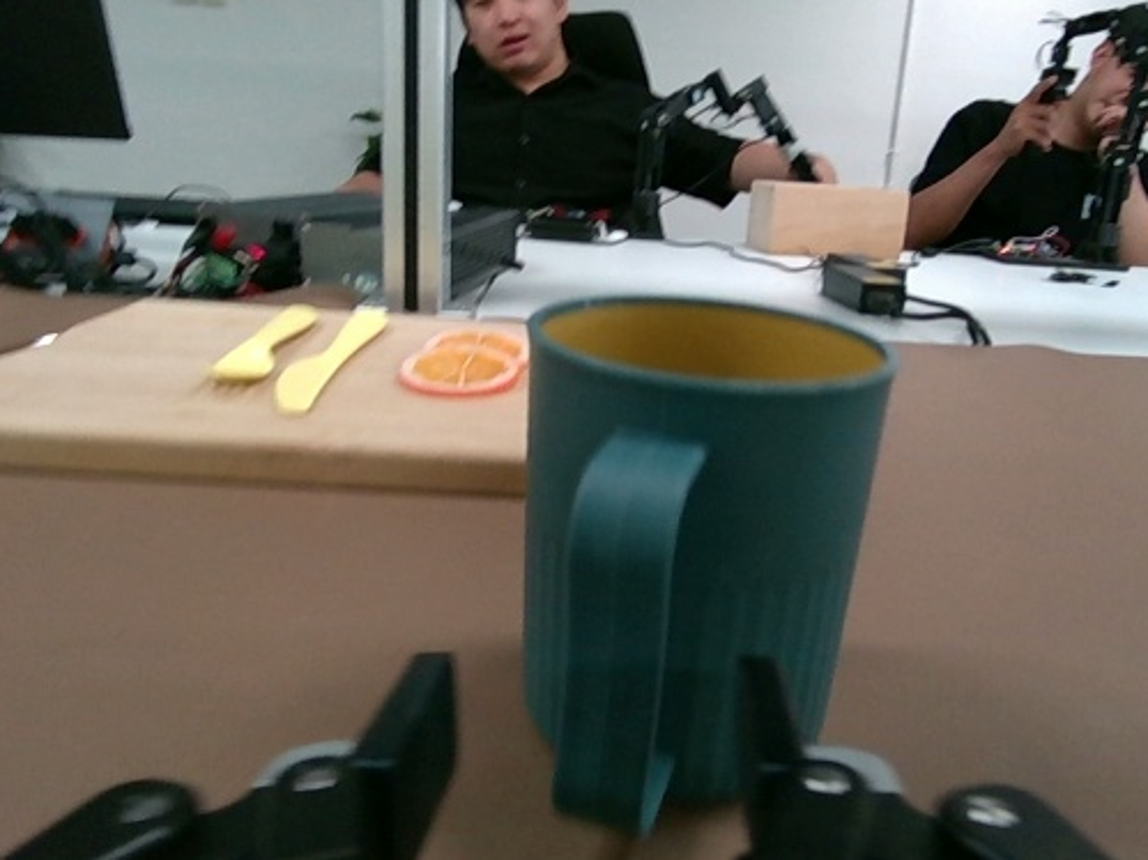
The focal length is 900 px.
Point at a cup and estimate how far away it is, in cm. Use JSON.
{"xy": [705, 433], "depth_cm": 16.0}
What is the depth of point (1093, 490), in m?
0.399
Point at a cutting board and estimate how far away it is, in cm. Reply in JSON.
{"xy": [118, 398], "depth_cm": 37.1}
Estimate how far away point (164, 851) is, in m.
0.102
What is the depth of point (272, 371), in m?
0.420
